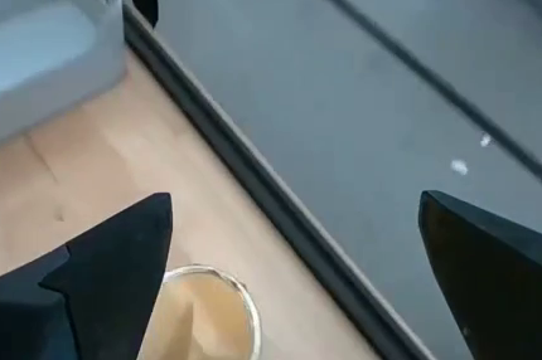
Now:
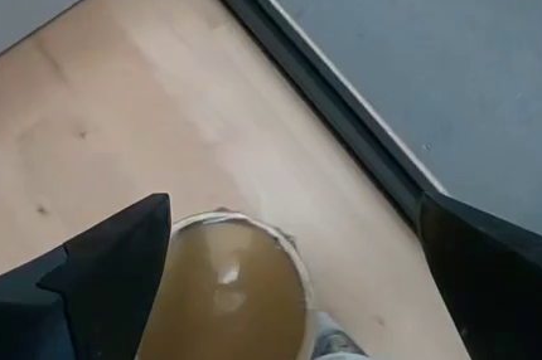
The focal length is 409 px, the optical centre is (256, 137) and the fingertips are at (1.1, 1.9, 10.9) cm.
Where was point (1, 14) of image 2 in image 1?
[2, 116]
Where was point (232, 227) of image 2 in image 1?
[205, 277]
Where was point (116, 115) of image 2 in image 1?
[92, 203]
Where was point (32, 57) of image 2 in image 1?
[19, 151]
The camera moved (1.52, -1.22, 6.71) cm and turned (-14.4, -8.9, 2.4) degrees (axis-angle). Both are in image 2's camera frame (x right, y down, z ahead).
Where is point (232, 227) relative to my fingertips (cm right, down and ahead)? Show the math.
Same point in image 1: (205, 277)
Lens distortion: small
Corrected for the turn = (205, 277) rotated by (14.4, 8.9, -2.4) degrees = (274, 169)
Parallax in y = 169 - 227 = -58 px
Pixels from centre = 169 - 137 = 32 px
Depth = (focal length * move down - pixels from centre * move ahead) / parallax = (409 * (-1.22) - 32 * 6.71) / (-58) = (-498.98 - 214.72) / (-58) = -713.7 / (-58) = 12.3 cm
Right of the camera = (x - centre x) * depth / focal length = (232 - 256) * 12.3 / 409 = -0.7 cm
Down from the camera = (y - centre y) * depth / focal length = (227 - 137) * 12.3 / 409 = 2.7 cm
Offset = (right, down, depth) - fingertips = (-0.7, 2.7, 12.3) - (1.1, 1.9, 10.9) = (-1.8, 0.8, 1.4) cm
Between the fingers? maybe
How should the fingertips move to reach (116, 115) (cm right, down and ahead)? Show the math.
Same point in image 1: (92, 203)
Lens distortion: small
Corrected for the turn = (92, 203) rotated by (14.4, 8.9, -2.4) degrees = (164, 104)
Parallax in x = 164 - 116 = 48 px
Pixels from centre = 164 - 256 = -92 px
Depth = (focal length * move right - pixels from centre * move ahead) / parallax = (409 * 1.52 - (-92) * 6.71) / 48 = (621.68 - (-617.32)) / 48 = 1239 / 48 = 25.8 cm
Right of the camera = (x - centre x) * depth / focal length = (116 - 256) * 25.8 / 409 = -8.8 cm
Down from the camera = (y - centre y) * depth / focal length = (115 - 137) * 25.8 / 409 = -1.4 cm
Offset = (right, down, depth) - fingertips = (-8.8, -1.4, 25.8) - (1.1, 1.9, 10.9) = (-9.9, -3.3, 14.9) cm
Between the fingers? no
